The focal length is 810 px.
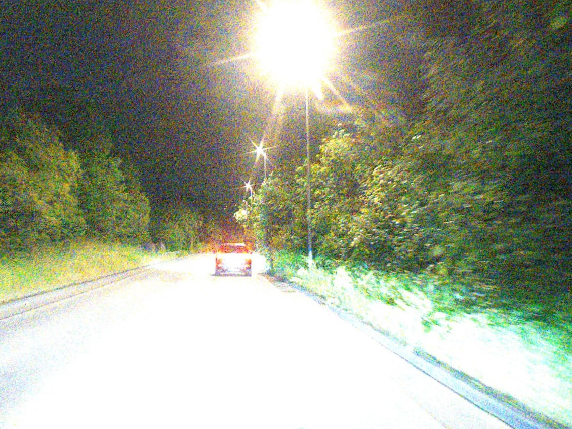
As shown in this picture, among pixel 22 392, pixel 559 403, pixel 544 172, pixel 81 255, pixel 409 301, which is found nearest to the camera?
pixel 559 403

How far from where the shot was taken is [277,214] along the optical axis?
1534 inches

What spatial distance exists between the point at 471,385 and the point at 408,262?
338 inches

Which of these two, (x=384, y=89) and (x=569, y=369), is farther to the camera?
(x=384, y=89)

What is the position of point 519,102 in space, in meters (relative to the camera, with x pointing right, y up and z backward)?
(2.73, 1.25, -9.70)

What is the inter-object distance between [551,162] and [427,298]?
3.47 m

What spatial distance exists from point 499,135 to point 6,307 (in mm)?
13042

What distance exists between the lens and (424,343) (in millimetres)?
11083

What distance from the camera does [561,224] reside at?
8088 mm

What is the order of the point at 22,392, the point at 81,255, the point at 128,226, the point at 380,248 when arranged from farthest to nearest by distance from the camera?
the point at 128,226
the point at 81,255
the point at 380,248
the point at 22,392

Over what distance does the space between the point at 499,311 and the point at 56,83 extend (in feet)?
119

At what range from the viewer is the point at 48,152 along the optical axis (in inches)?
1145

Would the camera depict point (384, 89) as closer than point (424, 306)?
No

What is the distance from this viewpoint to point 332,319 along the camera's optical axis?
17.4 m

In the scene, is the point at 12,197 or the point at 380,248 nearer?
the point at 380,248

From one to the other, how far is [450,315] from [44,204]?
18.9 m

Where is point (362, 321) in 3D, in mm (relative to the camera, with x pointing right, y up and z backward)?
(1429, -1918, -15259)

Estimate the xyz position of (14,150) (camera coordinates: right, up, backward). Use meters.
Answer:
(-9.91, 2.22, -29.28)

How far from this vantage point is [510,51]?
368 inches

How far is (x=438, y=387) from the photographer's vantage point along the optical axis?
8955 mm

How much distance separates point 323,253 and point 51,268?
348 inches

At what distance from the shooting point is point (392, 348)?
1219cm

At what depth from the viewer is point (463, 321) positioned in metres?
9.10
